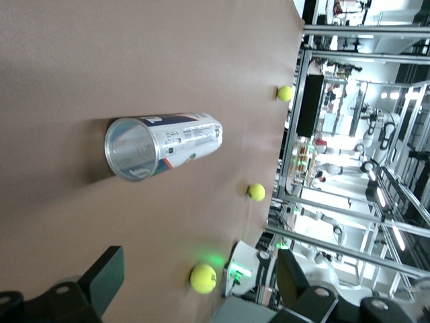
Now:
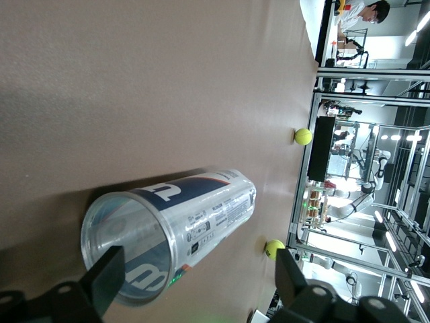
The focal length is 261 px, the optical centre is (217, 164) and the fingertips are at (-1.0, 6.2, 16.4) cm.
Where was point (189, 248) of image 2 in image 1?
[167, 149]
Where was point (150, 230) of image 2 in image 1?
[146, 151]
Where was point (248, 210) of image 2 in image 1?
[214, 140]
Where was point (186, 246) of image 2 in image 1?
[165, 147]
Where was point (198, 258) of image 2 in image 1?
[175, 160]
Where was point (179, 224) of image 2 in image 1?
[160, 135]
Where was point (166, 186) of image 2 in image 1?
[153, 117]
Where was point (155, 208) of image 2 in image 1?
[146, 125]
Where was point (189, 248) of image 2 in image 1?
[167, 149]
